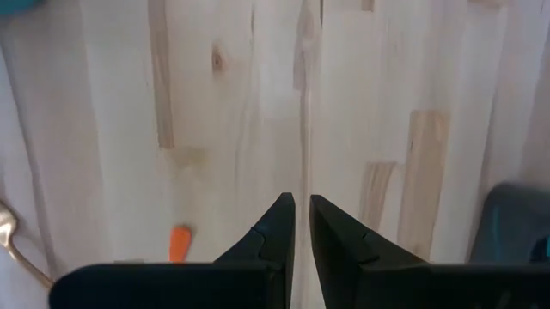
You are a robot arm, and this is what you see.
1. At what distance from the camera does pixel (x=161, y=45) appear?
20.6 cm.
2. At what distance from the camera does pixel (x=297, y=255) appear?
26.4 cm.
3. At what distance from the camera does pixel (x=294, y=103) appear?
23.3 cm.
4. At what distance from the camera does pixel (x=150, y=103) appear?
21.3 cm.
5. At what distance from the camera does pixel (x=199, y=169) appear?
23.1 cm.
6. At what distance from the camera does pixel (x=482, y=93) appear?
26.2 cm.
